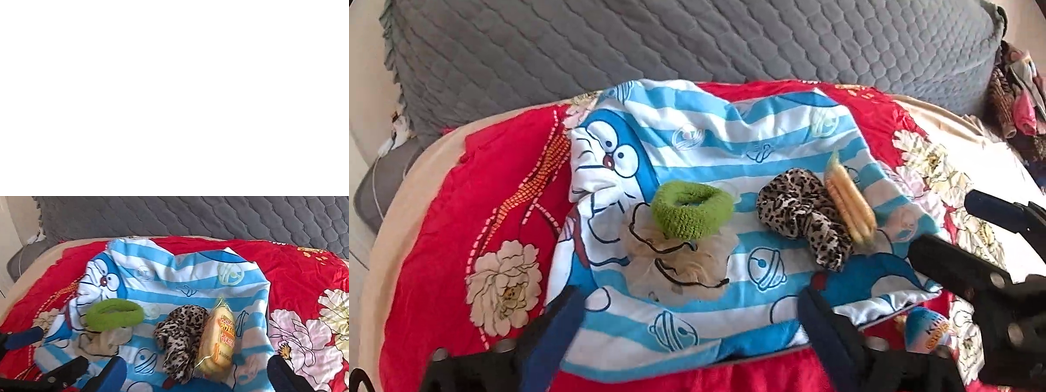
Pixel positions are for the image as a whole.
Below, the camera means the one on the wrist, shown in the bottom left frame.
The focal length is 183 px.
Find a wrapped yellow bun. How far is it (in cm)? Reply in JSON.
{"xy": [220, 339], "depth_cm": 19.7}
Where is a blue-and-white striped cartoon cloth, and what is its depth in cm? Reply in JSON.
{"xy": [176, 283], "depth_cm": 27.9}
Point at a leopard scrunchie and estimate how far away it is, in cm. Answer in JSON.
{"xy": [182, 336], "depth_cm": 21.9}
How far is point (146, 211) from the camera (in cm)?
46.9
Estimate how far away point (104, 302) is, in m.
0.238
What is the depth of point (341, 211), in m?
0.358
